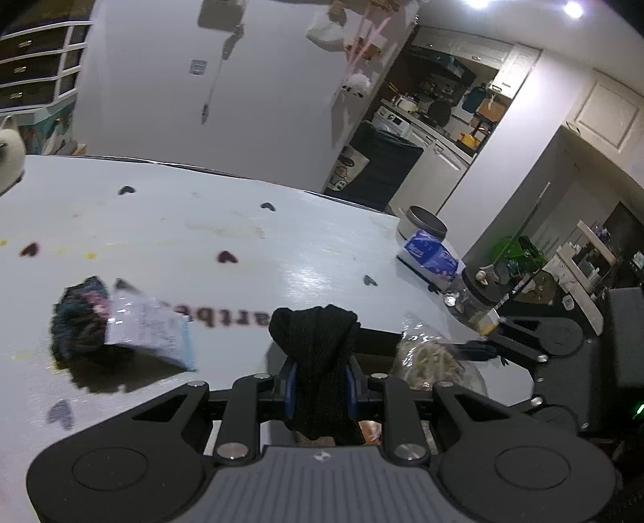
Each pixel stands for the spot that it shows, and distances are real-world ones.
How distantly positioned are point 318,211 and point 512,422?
561mm

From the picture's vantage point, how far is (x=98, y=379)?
21.4 centimetres

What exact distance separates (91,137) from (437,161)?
2202 millimetres

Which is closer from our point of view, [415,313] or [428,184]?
[415,313]

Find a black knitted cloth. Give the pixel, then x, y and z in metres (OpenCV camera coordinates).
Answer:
(318, 354), at (-0.001, 0.028, 0.136)

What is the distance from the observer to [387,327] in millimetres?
434

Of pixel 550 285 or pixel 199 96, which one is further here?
pixel 550 285

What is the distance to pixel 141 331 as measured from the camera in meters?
0.23

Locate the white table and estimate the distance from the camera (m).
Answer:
[242, 258], 0.406 m

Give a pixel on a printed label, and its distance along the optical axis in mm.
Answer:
(149,326), 243 mm

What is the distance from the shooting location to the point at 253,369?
11.80 inches

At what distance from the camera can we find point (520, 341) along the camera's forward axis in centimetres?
21.2

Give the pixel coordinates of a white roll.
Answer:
(10, 157)

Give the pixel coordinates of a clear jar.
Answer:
(475, 298)

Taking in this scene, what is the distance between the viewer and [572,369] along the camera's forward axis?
0.512ft

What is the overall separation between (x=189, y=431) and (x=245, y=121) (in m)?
1.16

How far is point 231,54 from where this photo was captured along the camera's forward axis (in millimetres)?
757

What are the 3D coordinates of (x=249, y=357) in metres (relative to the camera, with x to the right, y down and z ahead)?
(-0.076, 0.068, 0.308)

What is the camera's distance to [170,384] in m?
0.25

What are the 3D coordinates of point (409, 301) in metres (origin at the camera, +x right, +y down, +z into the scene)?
(0.152, 0.013, 0.503)

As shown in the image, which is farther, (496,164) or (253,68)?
(496,164)

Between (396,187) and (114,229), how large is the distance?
1.37 meters

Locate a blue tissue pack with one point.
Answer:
(429, 258)
